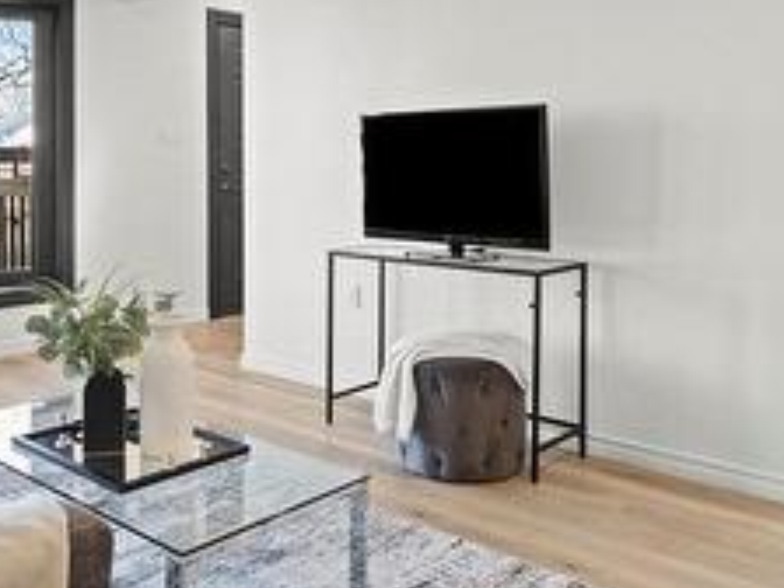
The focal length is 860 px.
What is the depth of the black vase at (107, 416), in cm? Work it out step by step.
Endpoints: (104, 369), (104, 453)
Real span ≈ 21.2 cm
Span in the image = 453 − 369 = 84 px
Distance from the camera = focal length × real span ÷ span in the image = 860 × 21.2 ÷ 84 = 217.0 cm
